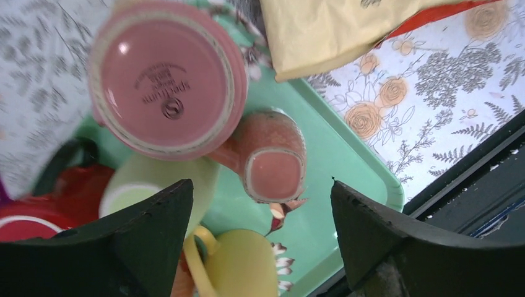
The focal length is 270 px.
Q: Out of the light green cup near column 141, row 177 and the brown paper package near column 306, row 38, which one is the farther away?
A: the brown paper package
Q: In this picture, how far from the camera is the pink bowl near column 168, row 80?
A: 14.2 centimeters
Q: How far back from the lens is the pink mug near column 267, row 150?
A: 18.3 centimeters
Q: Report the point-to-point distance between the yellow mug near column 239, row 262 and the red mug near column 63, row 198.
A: 16.0 centimeters
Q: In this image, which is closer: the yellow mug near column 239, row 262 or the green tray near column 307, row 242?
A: the yellow mug
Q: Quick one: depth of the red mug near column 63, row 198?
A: 21.0 centimeters
